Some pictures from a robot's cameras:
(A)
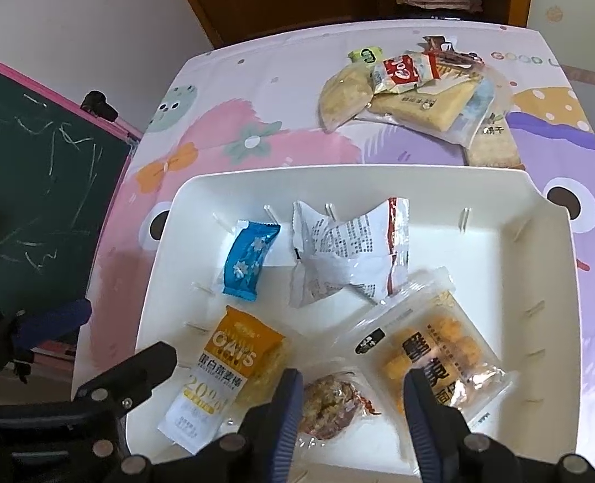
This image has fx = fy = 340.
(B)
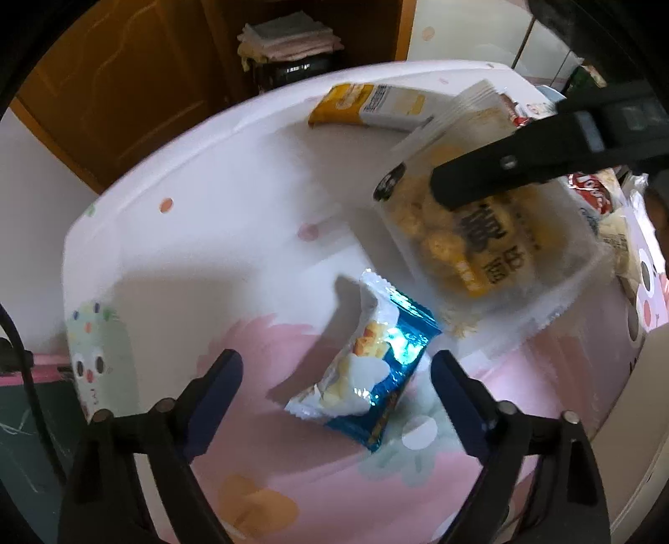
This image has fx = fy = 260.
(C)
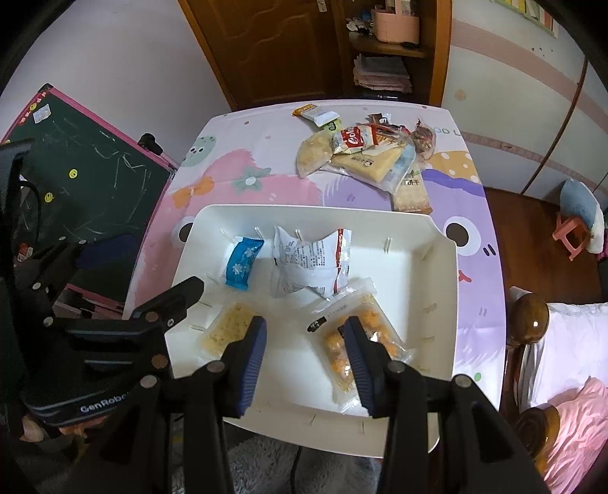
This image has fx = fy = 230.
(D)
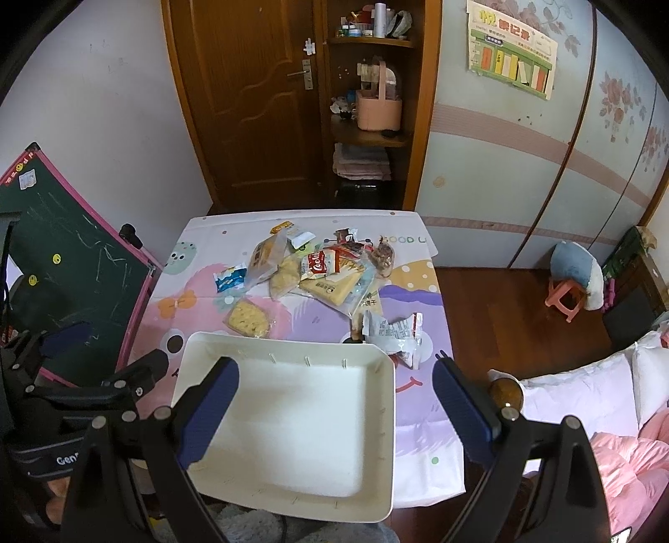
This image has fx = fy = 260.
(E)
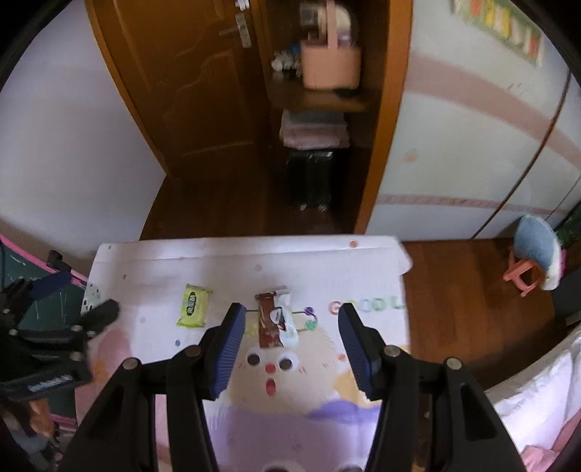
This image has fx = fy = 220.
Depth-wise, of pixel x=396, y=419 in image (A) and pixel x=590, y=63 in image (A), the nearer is pixel x=396, y=419 in image (A).
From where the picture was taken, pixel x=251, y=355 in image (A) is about 242 mm away.
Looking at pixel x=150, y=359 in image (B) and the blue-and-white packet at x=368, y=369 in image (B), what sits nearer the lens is the blue-and-white packet at x=368, y=369 in image (B).
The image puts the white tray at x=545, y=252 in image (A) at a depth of 204 mm.
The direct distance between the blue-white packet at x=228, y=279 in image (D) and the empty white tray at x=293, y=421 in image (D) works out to 313 mm.
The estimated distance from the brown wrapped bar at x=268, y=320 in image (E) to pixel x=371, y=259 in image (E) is 178 mm.
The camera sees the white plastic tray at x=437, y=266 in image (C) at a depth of 243 mm.
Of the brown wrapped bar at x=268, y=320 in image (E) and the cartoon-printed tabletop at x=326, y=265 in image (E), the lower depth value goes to the brown wrapped bar.
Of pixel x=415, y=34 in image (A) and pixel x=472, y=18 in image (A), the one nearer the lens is pixel x=415, y=34 in image (A).
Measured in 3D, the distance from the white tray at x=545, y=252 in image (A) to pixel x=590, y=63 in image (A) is 1010 mm.
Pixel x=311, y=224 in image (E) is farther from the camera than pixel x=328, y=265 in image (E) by 830 mm.
